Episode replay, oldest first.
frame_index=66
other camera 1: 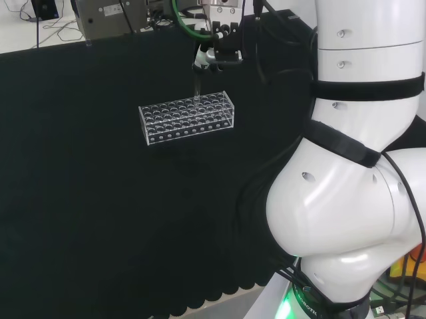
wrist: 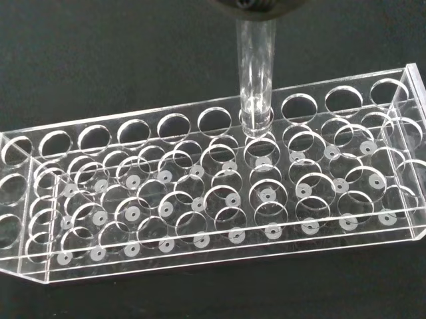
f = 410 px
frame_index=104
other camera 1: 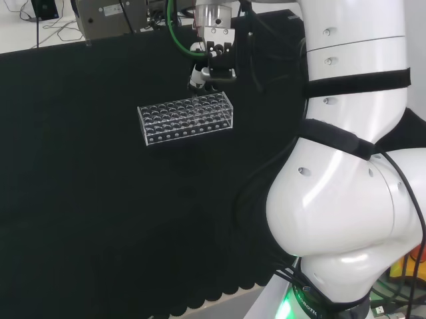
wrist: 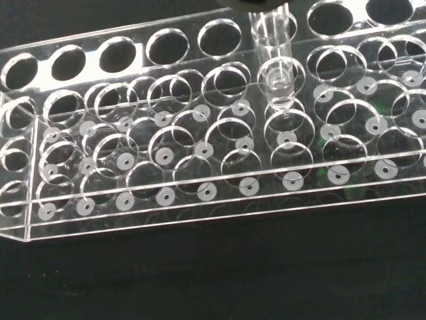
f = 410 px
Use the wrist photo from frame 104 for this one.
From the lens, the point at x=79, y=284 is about 0.23 metres away.
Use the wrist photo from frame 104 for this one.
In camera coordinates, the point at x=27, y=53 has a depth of 0.19 metres.
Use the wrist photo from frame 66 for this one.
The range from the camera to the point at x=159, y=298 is 0.27 metres.
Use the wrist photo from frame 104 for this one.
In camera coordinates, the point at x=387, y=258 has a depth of 0.21 metres.
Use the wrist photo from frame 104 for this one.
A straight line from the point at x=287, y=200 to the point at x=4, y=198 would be 0.15 metres long.
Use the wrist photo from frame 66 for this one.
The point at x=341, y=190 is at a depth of 0.27 metres.
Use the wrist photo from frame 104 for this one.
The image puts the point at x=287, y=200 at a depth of 0.22 metres.
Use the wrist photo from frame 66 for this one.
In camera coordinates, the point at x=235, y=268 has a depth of 0.27 metres.
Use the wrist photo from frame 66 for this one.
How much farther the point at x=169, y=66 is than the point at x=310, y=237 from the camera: 0.08 metres.
